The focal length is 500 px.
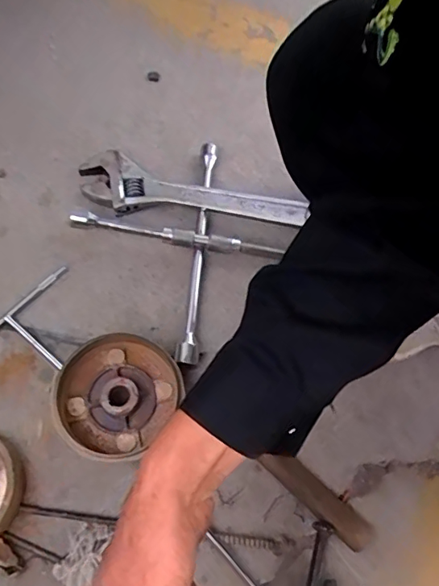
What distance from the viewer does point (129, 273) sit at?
0.67 m

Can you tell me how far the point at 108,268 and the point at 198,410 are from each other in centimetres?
38.7

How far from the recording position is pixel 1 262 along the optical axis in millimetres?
658

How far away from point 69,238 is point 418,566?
0.58 meters

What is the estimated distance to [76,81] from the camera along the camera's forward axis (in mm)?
932

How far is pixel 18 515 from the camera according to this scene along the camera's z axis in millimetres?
542

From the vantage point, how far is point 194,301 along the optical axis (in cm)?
64.3

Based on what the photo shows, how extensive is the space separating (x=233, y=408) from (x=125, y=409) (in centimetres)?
26.6

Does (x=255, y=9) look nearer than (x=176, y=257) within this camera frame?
No

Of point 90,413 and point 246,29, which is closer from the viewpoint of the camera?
point 90,413

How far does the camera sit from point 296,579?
20.77 inches

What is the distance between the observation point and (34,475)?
0.56 m

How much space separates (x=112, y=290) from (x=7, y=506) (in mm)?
276

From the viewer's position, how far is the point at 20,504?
0.55 meters

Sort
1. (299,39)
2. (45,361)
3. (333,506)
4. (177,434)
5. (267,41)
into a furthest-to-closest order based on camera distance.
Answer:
(267,41) > (45,361) > (333,506) > (299,39) > (177,434)

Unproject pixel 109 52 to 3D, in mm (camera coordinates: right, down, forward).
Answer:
(-215, -467, 970)

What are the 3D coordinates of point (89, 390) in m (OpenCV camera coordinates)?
(-0.149, 0.112, 0.572)

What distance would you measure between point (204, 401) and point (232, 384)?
21mm

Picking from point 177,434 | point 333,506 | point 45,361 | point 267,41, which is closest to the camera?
point 177,434

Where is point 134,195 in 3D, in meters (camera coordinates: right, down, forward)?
(-0.120, -0.137, 0.700)

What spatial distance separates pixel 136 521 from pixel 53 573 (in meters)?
0.30

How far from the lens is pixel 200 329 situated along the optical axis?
2.103 feet

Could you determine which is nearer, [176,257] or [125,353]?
[125,353]
